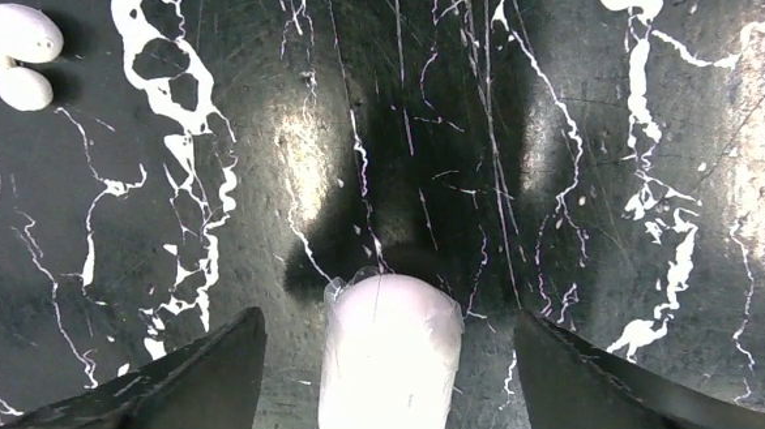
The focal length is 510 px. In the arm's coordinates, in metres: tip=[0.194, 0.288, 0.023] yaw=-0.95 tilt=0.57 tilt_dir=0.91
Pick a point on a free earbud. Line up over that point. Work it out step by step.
Free earbud: at (20, 34)
Going straight down, the gripper lands at: (386, 322)
Gap right in the picture ≈ -0.100 m
Gap up in the picture ≈ 0.080 m
Picture right, in the arm's axes = (cos(yaw), sin(yaw)) = (cos(-0.95), sin(-0.95)) = (0.582, -0.813)
Picture up, in the arm's axes = (-sin(yaw), cos(yaw)) = (0.813, 0.582)
Move = gap right × picture right + gap up × picture up = -0.100 × (0.582, -0.813) + 0.080 × (0.813, 0.582) = (0.007, 0.128) m
New position = tip + move = (0.194, 0.288) + (0.007, 0.128) = (0.201, 0.416) m
Distance to move = √(0.007² + 0.128²) = 0.128 m
Lined up to begin with (within 0.02 m)? 0.128 ≥ 0.02, so no
